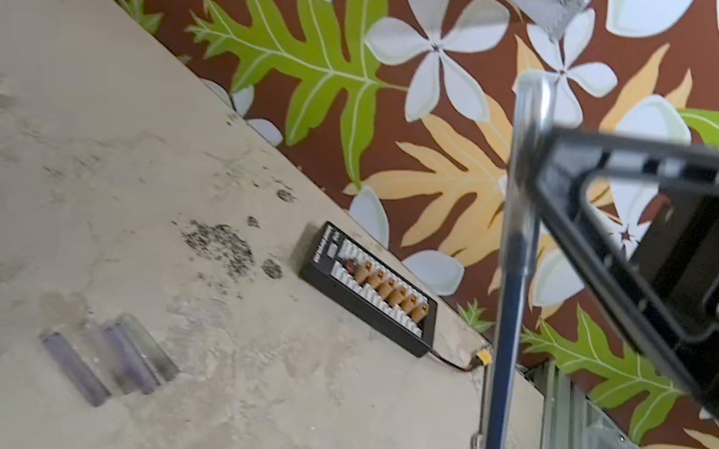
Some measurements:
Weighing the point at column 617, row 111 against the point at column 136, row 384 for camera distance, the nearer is the point at column 136, row 384.
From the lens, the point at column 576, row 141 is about 0.12 metres away.
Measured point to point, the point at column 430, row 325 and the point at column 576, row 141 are 0.42 metres apart.
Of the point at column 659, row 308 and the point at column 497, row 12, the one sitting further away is the point at column 497, row 12.
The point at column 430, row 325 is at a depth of 0.52 metres.
